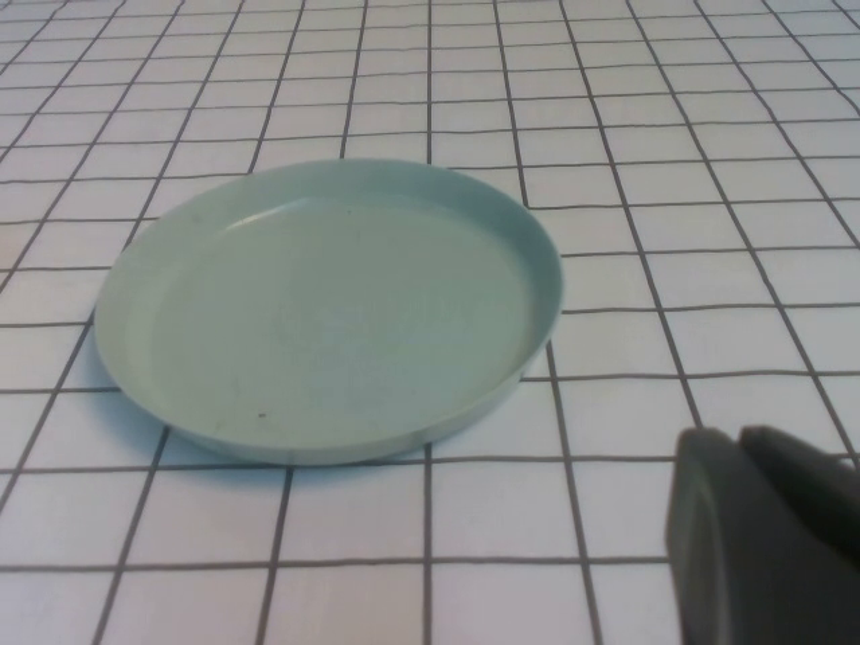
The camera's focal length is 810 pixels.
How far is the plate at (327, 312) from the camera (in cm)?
32.8
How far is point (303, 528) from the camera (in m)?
0.271
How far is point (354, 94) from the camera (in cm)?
54.0
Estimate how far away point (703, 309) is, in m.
0.348
